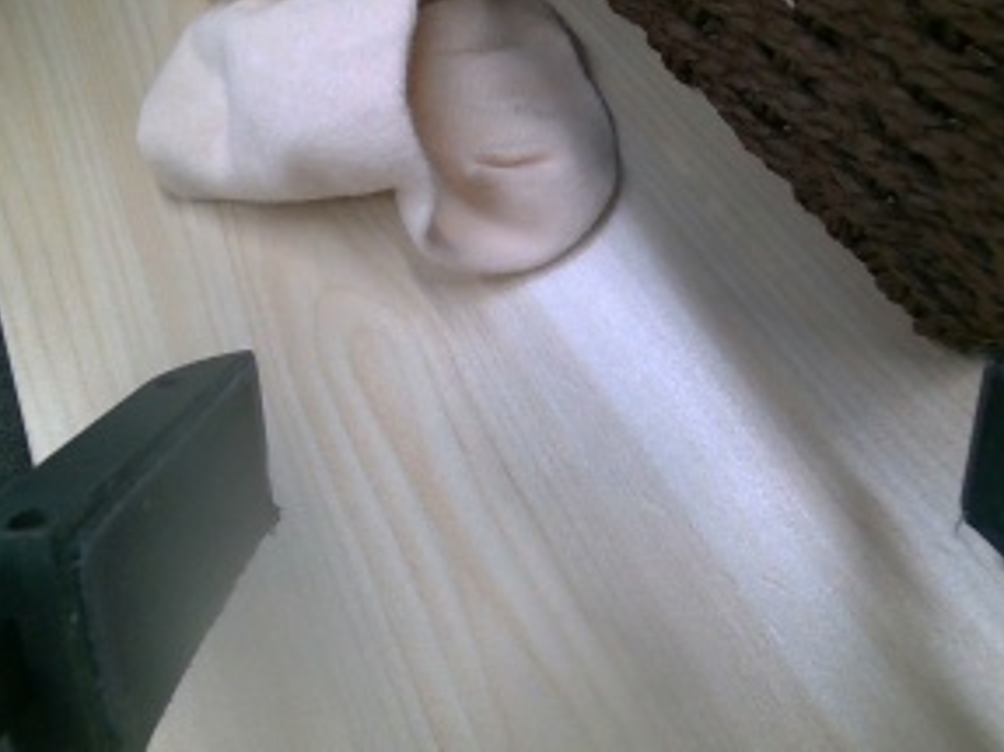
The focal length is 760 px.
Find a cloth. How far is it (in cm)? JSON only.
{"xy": [337, 92], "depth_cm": 14.9}
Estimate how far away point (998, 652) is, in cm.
11.6
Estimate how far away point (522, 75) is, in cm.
18.2
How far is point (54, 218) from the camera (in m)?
0.190
